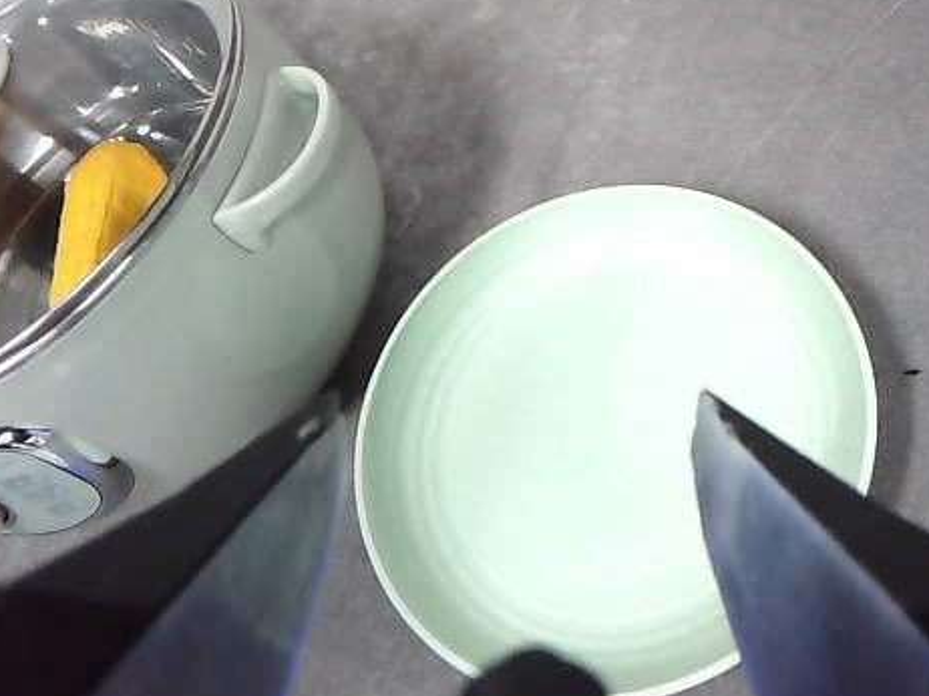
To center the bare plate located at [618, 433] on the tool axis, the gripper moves 3.8 centimetres right and 12.4 centimetres down.
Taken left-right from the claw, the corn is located 18.5 centimetres left.
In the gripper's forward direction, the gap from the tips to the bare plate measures 18.4 centimetres.
